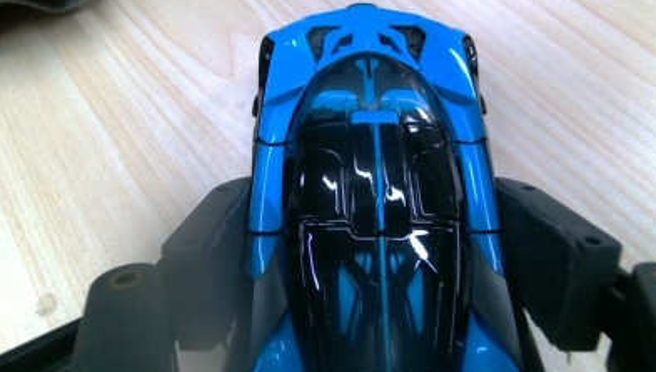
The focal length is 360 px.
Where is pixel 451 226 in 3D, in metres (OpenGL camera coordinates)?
(0.025, -0.008, -0.073)

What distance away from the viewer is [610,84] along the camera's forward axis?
0.421 feet

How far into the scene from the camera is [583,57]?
13.4cm

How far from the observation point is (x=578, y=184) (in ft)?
0.373

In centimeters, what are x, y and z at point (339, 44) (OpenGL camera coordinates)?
(0.3, 3.9, -9.9)

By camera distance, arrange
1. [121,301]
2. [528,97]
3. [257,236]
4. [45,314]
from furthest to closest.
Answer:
[528,97] → [45,314] → [257,236] → [121,301]

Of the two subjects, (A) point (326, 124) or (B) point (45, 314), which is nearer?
(A) point (326, 124)

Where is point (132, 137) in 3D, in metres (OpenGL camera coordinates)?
(-0.069, 0.017, -0.129)

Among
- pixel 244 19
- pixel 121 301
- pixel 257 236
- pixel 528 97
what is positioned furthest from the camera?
pixel 244 19

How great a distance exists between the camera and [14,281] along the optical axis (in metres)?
0.111

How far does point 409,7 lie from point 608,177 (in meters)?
0.098

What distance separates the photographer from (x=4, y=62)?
0.481 ft

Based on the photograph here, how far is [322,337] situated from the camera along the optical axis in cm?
6.8

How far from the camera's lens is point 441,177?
78 millimetres

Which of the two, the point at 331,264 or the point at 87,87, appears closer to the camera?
the point at 331,264

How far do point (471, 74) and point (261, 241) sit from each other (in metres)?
0.068

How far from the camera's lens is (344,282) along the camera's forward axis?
69mm

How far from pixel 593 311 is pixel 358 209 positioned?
46mm

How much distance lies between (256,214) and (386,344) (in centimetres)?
3.7

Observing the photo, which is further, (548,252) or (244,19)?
(244,19)

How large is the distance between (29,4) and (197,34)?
0.225 ft

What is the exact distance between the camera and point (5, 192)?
12.3cm

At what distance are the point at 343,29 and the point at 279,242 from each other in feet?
0.208
